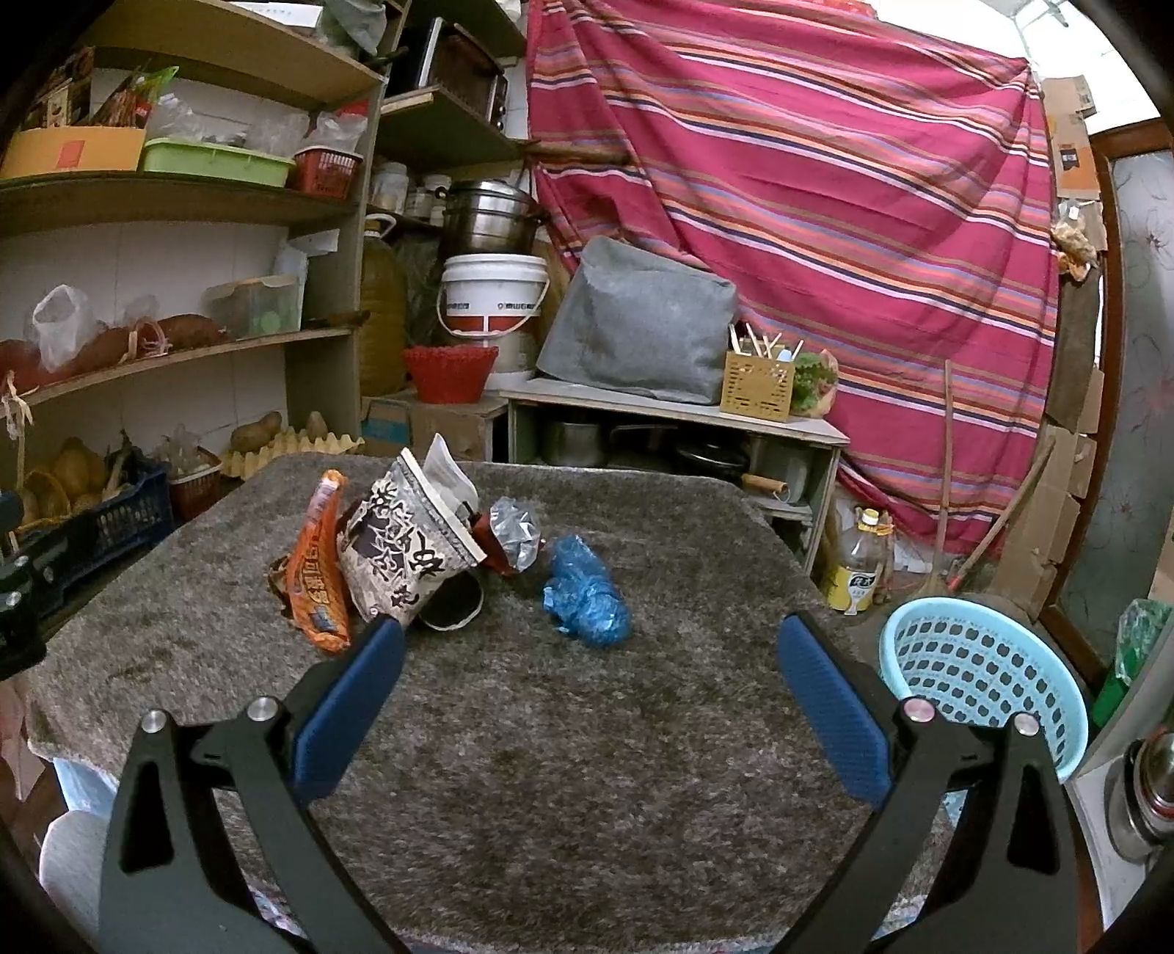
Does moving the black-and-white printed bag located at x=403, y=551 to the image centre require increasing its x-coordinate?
yes

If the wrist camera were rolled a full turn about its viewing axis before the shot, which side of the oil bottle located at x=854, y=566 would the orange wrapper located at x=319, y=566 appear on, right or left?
left

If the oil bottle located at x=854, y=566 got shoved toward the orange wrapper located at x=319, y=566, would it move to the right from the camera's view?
no

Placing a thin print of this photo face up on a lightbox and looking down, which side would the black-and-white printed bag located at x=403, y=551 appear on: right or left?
left

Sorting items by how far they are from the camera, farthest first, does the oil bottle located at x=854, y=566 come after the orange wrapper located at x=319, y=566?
no

